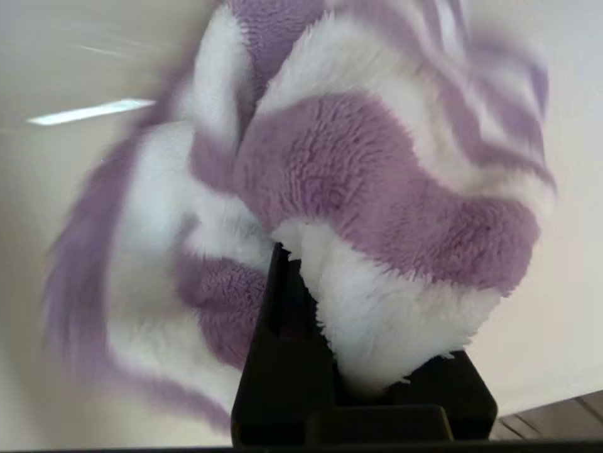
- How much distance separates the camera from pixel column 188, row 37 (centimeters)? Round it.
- 19 centimeters.
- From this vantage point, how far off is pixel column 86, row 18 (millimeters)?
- 193 millimeters.
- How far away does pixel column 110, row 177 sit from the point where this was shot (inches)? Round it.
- 8 inches.
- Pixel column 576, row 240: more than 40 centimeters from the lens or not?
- Nope.
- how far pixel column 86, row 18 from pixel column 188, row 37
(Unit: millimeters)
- 49 millimeters.
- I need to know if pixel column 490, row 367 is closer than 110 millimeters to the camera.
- Nope.
